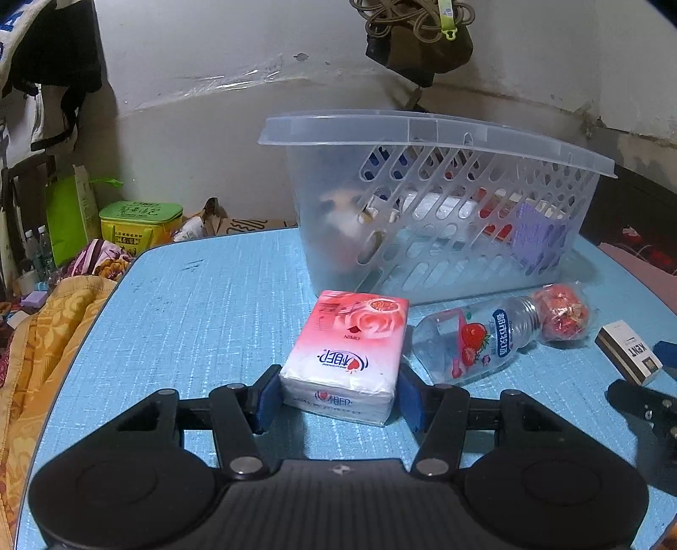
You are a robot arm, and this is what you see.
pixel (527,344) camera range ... 18.4cm.
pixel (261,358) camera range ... 18.1cm.
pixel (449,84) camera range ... 77.7cm.
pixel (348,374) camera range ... 13.4cm.
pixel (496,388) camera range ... 15.6cm.
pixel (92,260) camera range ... 65.3cm.
